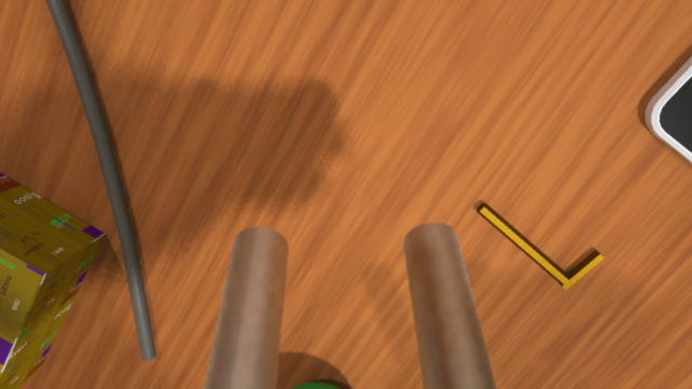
What's the left-right separation from the fingertips to the point at (215, 264)?
[A] right by 2.4 inches
[B] left by 2.4 inches
Answer:
B
What's the forward offset of the hex key at (536, 253) from the fingertips along the tool axis?
[A] 0.2 inches
[B] 0.5 inches
[C] 2.1 inches
[D] 1.0 inches
Answer:
C
do i go right to grab the hex key at (536, 253)?
[A] No
[B] Yes
Answer:
B
From the fingertips, how far forward (along the gripper axis) is the point at (215, 264)?
[A] 2.6 inches
[B] 4.1 inches
[C] 1.7 inches
Answer:
A
